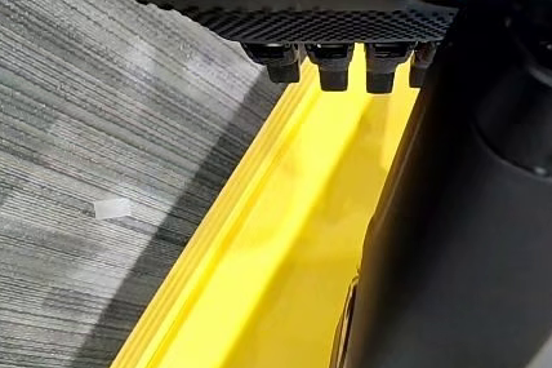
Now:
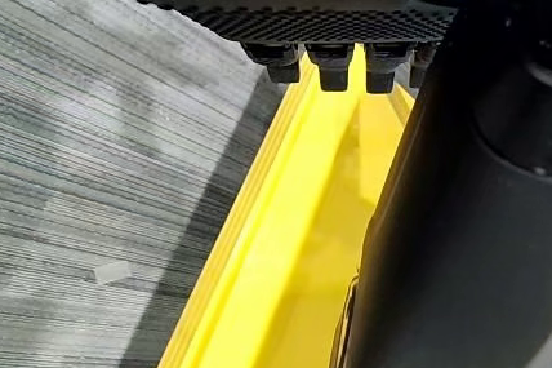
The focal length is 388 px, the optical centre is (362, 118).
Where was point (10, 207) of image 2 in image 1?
[13, 123]
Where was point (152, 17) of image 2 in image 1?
out of view
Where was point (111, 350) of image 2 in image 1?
[101, 288]
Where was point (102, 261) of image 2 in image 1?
[103, 195]
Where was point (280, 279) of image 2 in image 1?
[285, 242]
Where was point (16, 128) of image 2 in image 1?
[27, 40]
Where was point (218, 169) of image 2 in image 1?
[235, 119]
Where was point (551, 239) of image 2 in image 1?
on the gripper
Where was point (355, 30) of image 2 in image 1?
on the gripper
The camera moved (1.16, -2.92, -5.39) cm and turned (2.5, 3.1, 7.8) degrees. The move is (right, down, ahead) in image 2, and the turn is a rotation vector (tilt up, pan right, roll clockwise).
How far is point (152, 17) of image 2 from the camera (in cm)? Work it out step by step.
Same point in image 1: out of view, so can't triangulate
Depth: about 58.2 cm
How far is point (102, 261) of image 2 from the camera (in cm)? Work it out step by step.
Same point in image 1: (103, 195)
Lens distortion: small
Without the rotation = (103, 195) rotated by (-2.5, -3.1, -7.8) degrees = (83, 254)
Disparity in x = 83 - 102 = -19 px
Pixels from centre = 83 - 362 = -279 px
Depth = (focal length * move right - pixels from centre * move ahead) / disparity = (388 * 1.16 - (-279) * (-5.39)) / (-19) = (450.08 - 1503.81) / (-19) = -1053.73 / (-19) = 55.5 cm
